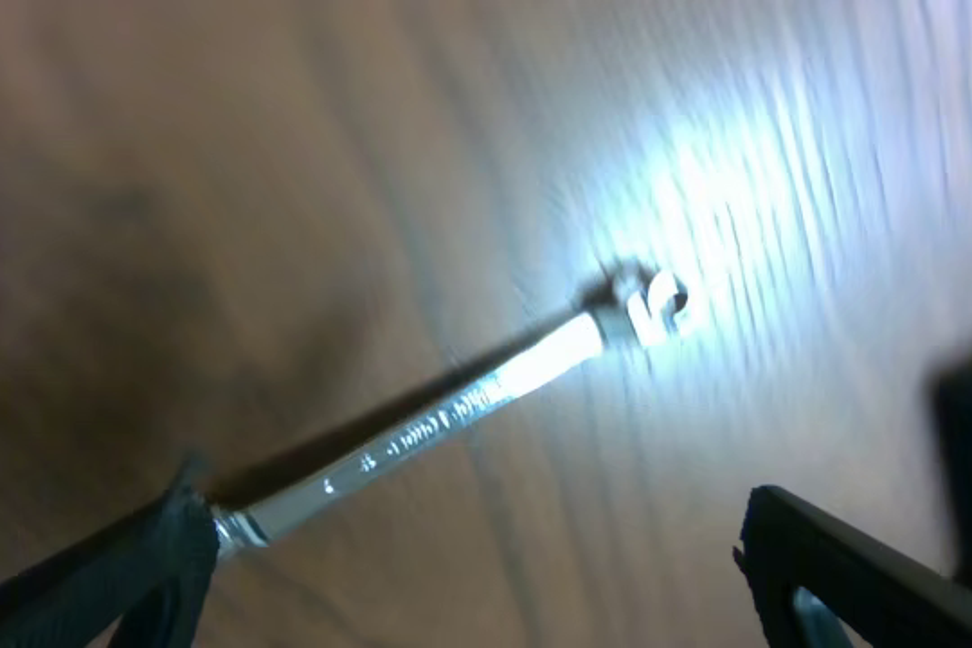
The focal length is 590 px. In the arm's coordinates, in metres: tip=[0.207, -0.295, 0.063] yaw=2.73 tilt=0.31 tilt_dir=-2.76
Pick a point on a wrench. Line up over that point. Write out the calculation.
Wrench: at (463, 400)
Spot straight below the gripper: (415, 390)
Error right in the image ~ 0.012 m
Error up in the image ~ -0.001 m
Image right, in the arm's axes = (cos(yaw), sin(yaw)) = (cos(2.73), sin(2.73)) = (-0.916, 0.400)
Image up, in the arm's axes = (-sin(yaw), cos(yaw)) = (-0.400, -0.916)
Move = error right * image right + error up * image up = 0.012 * (-0.916, 0.400) + (-0.001) * (-0.400, -0.916) = (-0.011, 0.006) m
Target = tip + move = (0.207, -0.295) + (-0.011, 0.006) = (0.196, -0.289) m
Distance to move = sqrt((-0.011)**2 + 0.006**2) = 0.013 m
Lined up before the move (within 0.02 m)? 0.013 < 0.02, so yes
